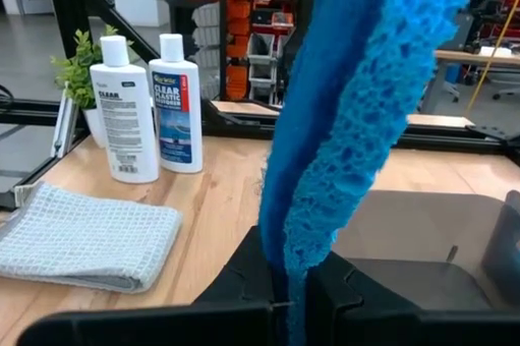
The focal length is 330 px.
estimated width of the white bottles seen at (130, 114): 0.06 meters
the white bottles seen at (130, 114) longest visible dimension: 0.18 meters
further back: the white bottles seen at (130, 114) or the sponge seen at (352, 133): The white bottles
